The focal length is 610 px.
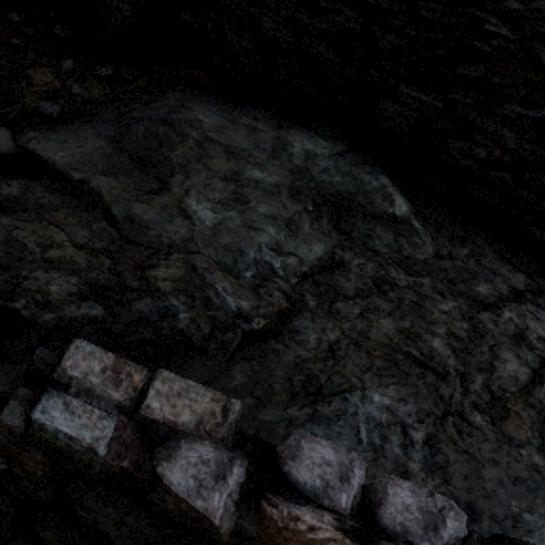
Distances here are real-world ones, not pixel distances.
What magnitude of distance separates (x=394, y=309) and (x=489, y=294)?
0.70m

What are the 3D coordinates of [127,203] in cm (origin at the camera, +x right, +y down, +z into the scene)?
(-78, -37, 317)

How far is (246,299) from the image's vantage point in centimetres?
287

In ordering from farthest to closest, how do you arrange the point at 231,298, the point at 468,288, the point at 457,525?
the point at 468,288
the point at 231,298
the point at 457,525

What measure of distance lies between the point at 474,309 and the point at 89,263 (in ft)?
6.77

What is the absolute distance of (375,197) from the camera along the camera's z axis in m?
3.92

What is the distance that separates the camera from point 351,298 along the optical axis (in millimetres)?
3275

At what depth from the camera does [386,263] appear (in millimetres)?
3629

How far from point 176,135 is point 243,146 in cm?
43

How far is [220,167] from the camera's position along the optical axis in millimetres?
3586

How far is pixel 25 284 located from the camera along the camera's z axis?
2495mm

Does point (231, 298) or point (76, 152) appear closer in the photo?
point (231, 298)

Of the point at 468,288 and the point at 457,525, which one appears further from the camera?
the point at 468,288

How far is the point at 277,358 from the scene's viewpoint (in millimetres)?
2784

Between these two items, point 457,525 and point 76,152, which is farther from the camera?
point 76,152

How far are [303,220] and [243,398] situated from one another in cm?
134

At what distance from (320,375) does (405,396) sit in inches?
14.8

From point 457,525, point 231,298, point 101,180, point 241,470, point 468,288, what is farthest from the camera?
point 468,288

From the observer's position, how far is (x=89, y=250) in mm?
2813

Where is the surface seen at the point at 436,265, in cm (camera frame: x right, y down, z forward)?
(93, -7, 377)

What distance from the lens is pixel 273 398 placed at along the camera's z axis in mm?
2609

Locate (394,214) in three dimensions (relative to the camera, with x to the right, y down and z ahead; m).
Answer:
(0.74, -0.38, 3.90)

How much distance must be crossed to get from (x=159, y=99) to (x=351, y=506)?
3309 mm
